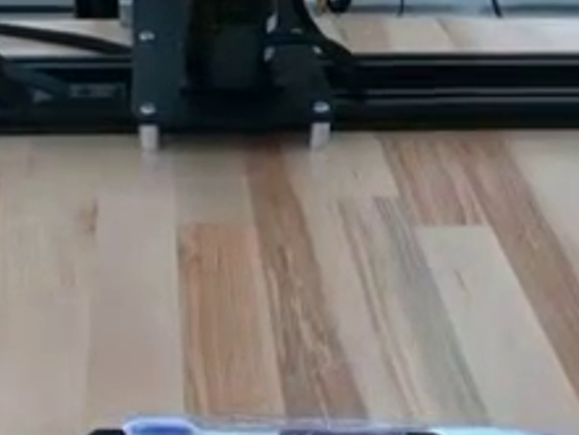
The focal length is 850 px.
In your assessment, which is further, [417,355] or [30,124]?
[30,124]

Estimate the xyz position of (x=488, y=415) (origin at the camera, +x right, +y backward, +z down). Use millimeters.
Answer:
(86, -378, 87)

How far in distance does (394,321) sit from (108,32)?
360mm

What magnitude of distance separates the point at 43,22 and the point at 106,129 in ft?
0.608

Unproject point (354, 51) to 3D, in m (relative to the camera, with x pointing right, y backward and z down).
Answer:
(0.046, -0.668, -0.123)

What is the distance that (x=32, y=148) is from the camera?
0.523m

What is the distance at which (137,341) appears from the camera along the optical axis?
392 mm

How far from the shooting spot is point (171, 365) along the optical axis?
38.1 cm

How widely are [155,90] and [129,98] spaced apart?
1.7 cm

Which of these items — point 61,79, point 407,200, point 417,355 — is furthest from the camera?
point 61,79

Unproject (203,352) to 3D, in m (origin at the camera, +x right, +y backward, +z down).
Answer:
(-0.041, -0.392, 0.063)

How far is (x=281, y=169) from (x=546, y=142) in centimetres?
17.7

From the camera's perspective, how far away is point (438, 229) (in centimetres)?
49.0

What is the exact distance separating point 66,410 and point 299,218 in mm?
186

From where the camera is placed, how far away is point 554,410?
385 millimetres

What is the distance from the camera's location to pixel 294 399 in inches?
14.68

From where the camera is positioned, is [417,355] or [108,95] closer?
[417,355]

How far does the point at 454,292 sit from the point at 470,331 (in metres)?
0.030

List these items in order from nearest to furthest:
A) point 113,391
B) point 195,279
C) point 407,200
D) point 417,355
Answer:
point 113,391, point 417,355, point 195,279, point 407,200

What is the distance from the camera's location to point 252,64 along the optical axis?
0.541 meters

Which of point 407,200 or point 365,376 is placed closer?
point 365,376

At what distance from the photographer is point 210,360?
0.387 meters

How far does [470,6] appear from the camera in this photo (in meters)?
3.104
